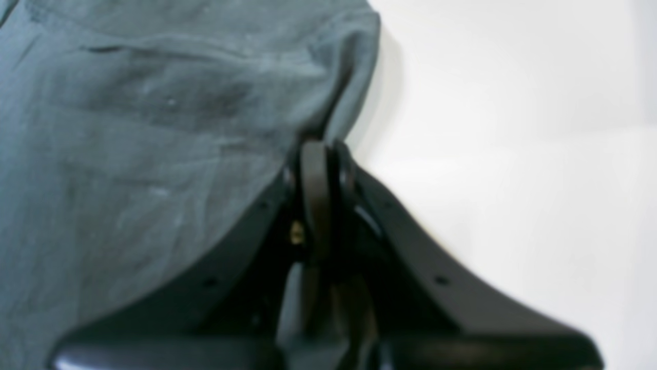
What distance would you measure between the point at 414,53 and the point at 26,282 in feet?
0.664

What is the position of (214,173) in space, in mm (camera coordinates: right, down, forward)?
(-51, -5, 126)

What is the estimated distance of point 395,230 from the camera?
0.235ft

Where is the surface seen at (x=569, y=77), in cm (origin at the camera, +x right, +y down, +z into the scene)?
(9.8, -4.4, 11.4)

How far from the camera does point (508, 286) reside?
0.107 meters

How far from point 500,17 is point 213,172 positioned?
0.142m

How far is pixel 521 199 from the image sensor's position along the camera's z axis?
11.1 centimetres

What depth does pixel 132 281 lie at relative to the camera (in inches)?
4.84

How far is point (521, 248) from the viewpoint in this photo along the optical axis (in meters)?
0.109

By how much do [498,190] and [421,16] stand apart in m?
0.082

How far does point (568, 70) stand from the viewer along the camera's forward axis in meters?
0.114

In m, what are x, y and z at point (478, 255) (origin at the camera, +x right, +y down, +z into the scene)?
(0.058, 0.027, 0.110)

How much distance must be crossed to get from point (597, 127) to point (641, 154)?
0.019 metres

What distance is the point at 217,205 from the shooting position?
12.3 cm

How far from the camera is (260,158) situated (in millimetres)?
123

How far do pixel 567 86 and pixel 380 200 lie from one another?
0.098 m

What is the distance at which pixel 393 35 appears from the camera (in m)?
0.124

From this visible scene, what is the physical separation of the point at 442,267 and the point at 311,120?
3.12 inches
